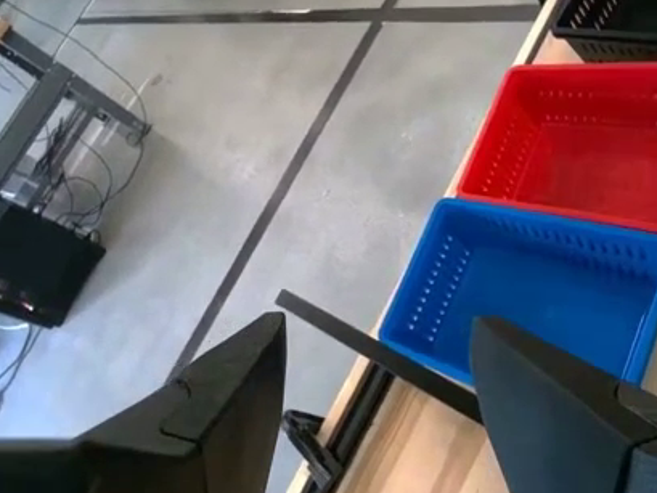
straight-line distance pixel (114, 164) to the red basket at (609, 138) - 3.3 meters
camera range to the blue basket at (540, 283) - 0.4 meters
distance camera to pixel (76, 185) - 3.4 meters
